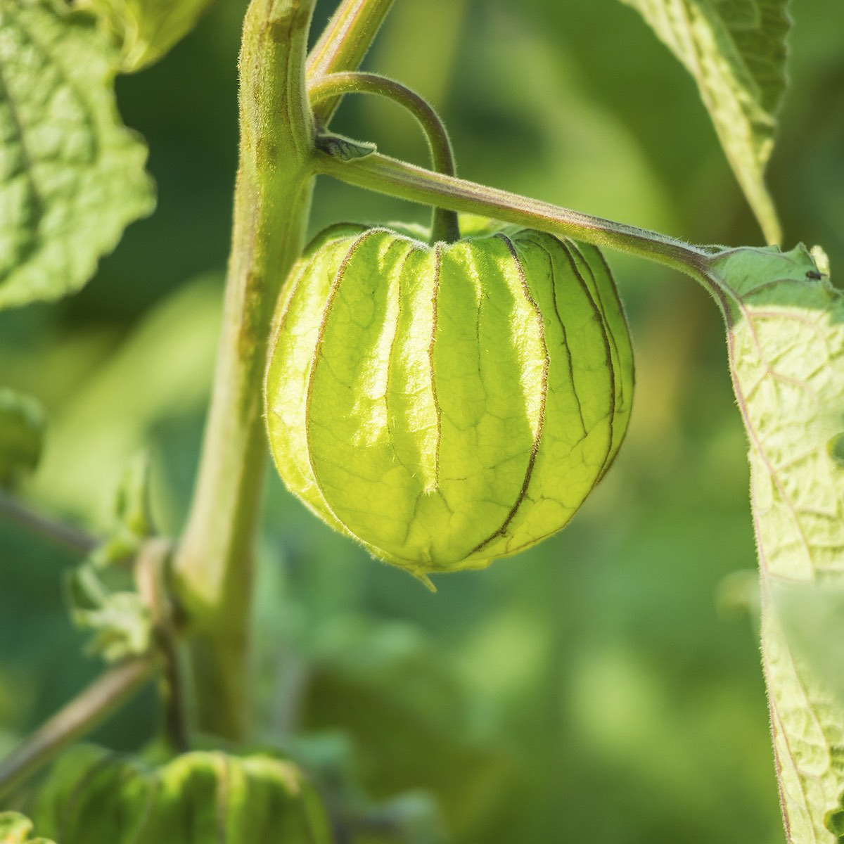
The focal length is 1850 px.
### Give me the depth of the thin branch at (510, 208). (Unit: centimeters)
I'd say 16.1 centimeters.

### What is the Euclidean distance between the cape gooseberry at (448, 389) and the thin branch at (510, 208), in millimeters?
That's roughly 17 millimeters.

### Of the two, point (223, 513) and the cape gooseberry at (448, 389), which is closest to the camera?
That would be the cape gooseberry at (448, 389).

